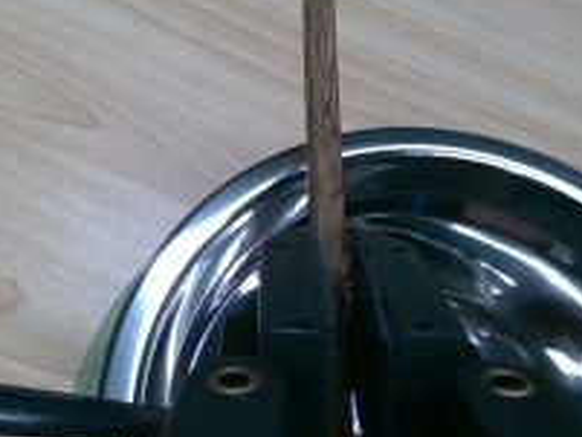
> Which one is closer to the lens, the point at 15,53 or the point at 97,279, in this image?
The point at 97,279
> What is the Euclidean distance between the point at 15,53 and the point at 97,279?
Around 3.8 inches
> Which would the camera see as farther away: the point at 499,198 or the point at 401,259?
The point at 499,198
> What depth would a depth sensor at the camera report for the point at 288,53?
Around 9.3 inches
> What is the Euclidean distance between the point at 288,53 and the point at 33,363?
Around 5.5 inches
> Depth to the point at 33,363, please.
Around 6.7 inches
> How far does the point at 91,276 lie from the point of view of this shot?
Around 7.2 inches
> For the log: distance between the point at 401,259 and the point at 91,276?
Around 4.6 inches
